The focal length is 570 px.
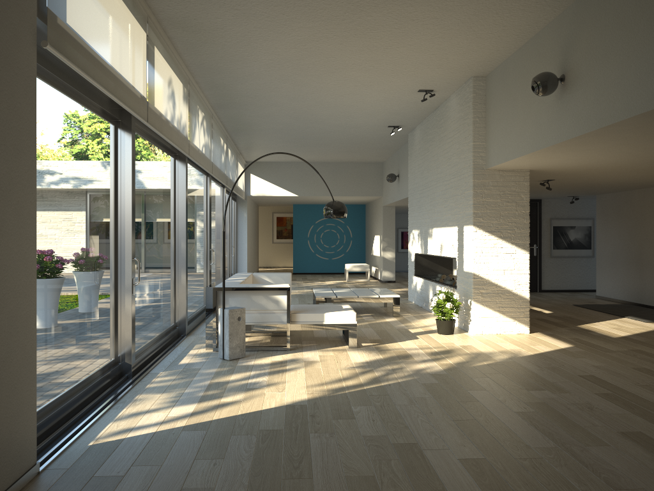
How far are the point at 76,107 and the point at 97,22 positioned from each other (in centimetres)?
61

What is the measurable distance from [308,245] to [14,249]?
50.0ft

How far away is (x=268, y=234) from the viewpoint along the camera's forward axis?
21.5 m

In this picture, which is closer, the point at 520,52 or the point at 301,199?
the point at 520,52

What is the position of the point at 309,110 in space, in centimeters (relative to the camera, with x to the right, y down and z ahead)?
(-26, -191, 848)

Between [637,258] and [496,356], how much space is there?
17.7 feet

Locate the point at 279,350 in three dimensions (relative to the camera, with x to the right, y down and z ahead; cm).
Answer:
(-48, 113, 571)

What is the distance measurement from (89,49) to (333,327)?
3.53 meters

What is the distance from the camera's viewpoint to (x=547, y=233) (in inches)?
468

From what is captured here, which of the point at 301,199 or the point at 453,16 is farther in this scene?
the point at 301,199

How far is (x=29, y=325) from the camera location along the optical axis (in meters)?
2.66

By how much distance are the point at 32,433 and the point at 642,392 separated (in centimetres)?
401

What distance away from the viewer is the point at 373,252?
16129 millimetres

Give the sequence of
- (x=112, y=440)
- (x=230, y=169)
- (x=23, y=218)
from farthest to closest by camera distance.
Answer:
(x=230, y=169) > (x=112, y=440) > (x=23, y=218)

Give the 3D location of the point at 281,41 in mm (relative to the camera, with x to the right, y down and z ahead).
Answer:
(-444, -1912, 5504)

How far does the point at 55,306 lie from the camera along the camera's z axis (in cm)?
348

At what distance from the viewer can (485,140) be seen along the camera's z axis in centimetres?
670

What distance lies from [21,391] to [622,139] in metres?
4.61

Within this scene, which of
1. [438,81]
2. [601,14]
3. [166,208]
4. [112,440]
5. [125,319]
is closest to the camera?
[112,440]

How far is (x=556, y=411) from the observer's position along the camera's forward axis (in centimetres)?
372

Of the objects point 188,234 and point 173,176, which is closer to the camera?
point 173,176

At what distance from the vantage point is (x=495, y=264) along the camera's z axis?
6713mm

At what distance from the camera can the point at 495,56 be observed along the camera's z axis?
597 cm
